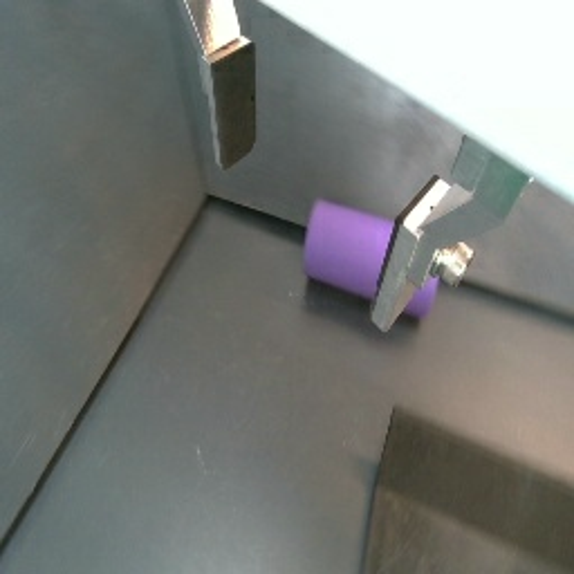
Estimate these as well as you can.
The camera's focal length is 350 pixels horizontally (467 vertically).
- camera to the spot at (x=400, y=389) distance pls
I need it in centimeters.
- 25.9 cm.
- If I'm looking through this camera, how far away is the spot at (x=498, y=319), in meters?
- 0.285 m.
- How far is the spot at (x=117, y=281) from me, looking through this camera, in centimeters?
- 28.0 cm.
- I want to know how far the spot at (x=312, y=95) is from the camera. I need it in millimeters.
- 317 mm.
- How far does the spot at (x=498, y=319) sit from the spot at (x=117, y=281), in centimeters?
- 31.0 cm.
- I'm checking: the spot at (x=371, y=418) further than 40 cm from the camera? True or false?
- False.
